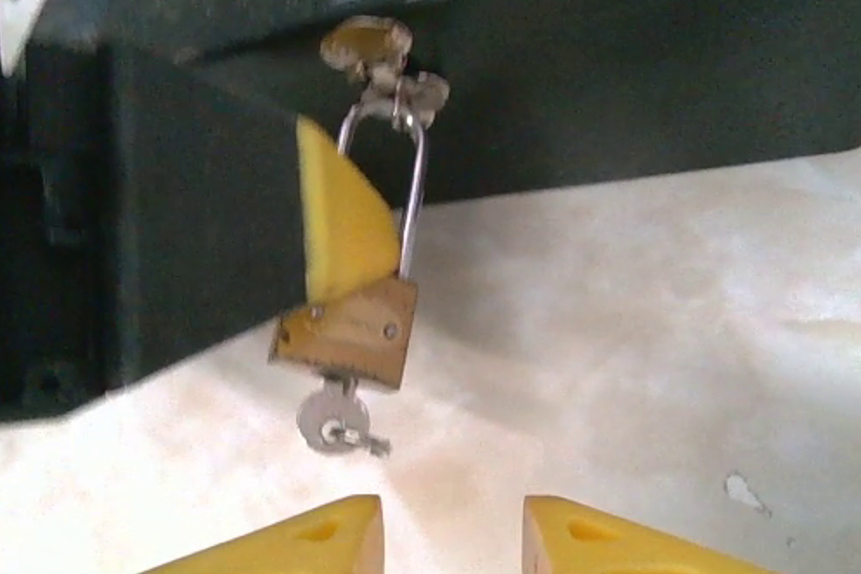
**sideways move needed to align with the painted tin at (674, 77)?**
right 58mm

**Measured only along the gripper's pointing direction, how far away from the fingertips is the painted tin at (674, 77)?**
approx. 109mm

**Up or down, and how much, to bring the fingers in line with the painted tin at (674, 77) in the wrist camera picture?**
up 42mm

